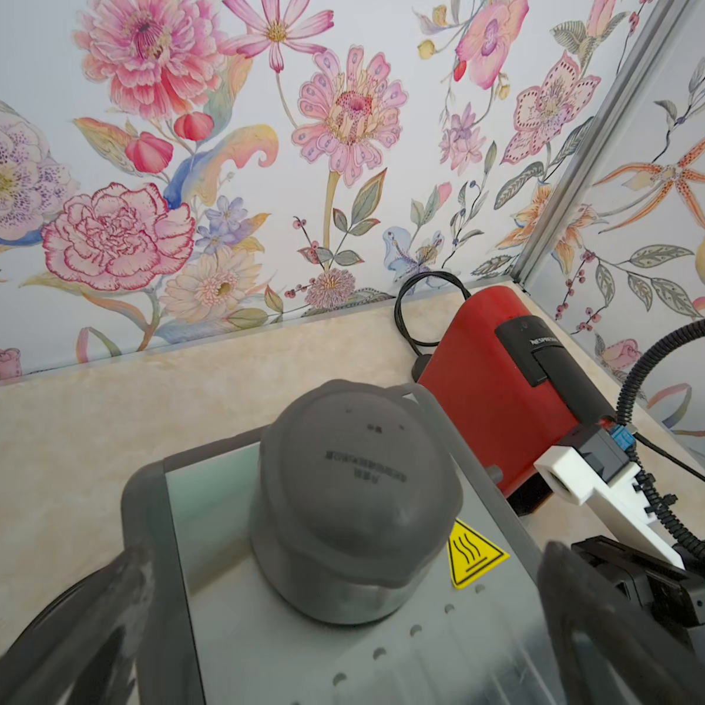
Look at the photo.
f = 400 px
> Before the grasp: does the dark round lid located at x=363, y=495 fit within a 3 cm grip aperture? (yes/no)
No
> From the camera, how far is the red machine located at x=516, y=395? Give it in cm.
37.6
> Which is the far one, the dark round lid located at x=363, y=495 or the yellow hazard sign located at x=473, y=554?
yellow hazard sign
